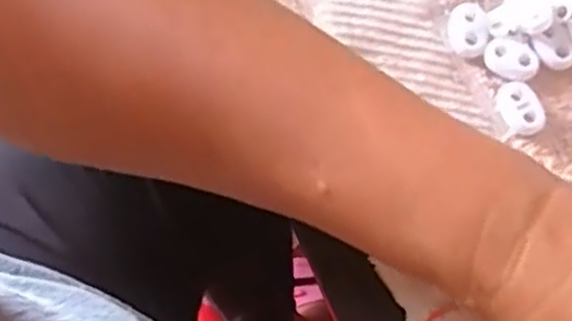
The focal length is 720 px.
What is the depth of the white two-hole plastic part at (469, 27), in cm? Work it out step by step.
Endpoints: (468, 2), (468, 59)
Physical span ~ 2.3 cm
Apparent span = 59 - 2 = 57 px
Depth = focal length * physical span / apparent span = 720 * 2.3 / 57 = 29.1 cm
